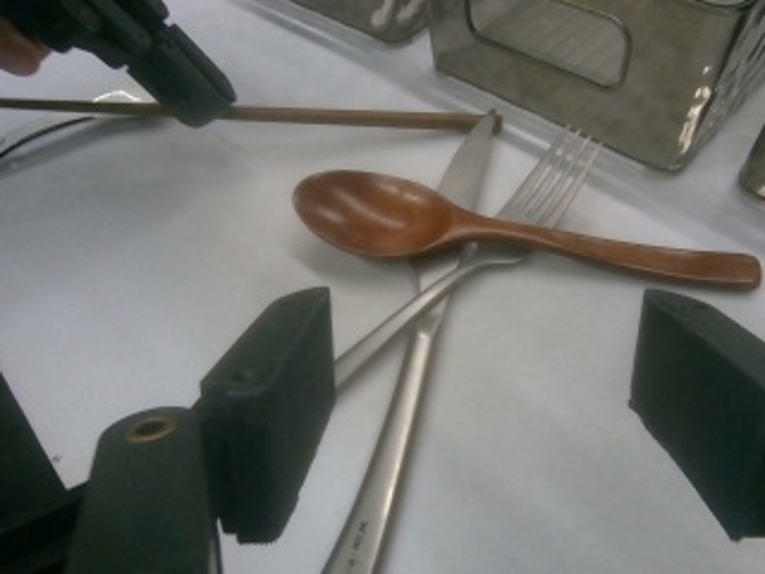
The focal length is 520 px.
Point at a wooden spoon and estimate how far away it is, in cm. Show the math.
Location: (376, 214)
Endpoints: (296, 206), (752, 256)
Size in pixels = √((752 - 296)² + (256 - 206)²) = 459 px
Physical size ≈ 18.1 cm
Depth = focal length · physical size / size in pixels = 520 · 18.1 / 459 = 20.5 cm
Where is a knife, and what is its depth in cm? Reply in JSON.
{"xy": [357, 548], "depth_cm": 15.7}
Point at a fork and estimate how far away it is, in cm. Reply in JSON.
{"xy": [536, 204], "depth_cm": 23.0}
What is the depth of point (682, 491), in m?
0.159
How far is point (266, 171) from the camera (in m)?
0.260
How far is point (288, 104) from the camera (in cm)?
28.9
